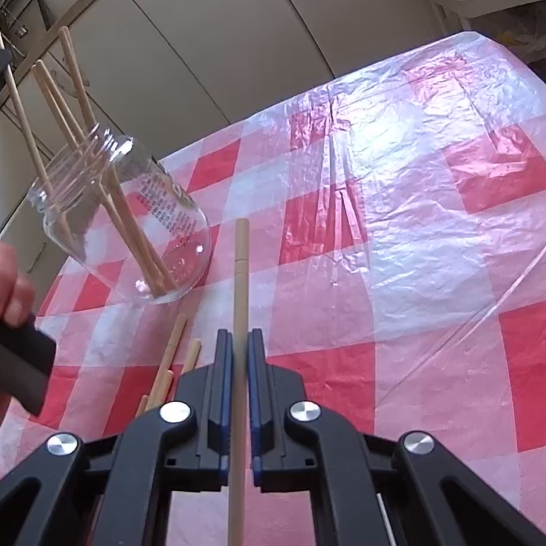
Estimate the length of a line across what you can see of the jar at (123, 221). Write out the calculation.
Real span ≈ 8.0 cm
Opposite edges: (84, 267), (166, 172)
Apparent span = √((166 - 84)² + (267 - 172)²) = 125 px
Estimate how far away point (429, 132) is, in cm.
20.1
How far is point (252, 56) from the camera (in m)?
0.91
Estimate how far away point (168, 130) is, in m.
1.18
